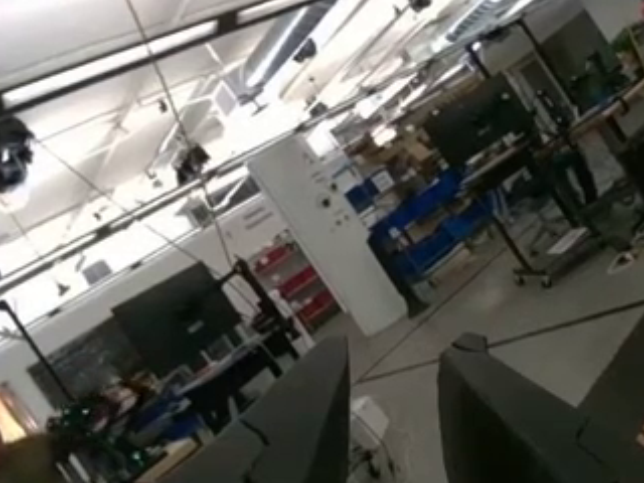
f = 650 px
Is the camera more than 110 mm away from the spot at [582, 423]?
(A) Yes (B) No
(B) No
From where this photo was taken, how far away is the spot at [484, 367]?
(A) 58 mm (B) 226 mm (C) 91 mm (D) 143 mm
(C) 91 mm
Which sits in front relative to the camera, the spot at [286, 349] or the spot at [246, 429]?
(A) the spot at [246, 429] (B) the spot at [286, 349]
(A) the spot at [246, 429]
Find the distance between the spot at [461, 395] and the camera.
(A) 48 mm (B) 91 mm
(B) 91 mm
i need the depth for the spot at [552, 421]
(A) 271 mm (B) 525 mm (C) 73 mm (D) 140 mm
(C) 73 mm
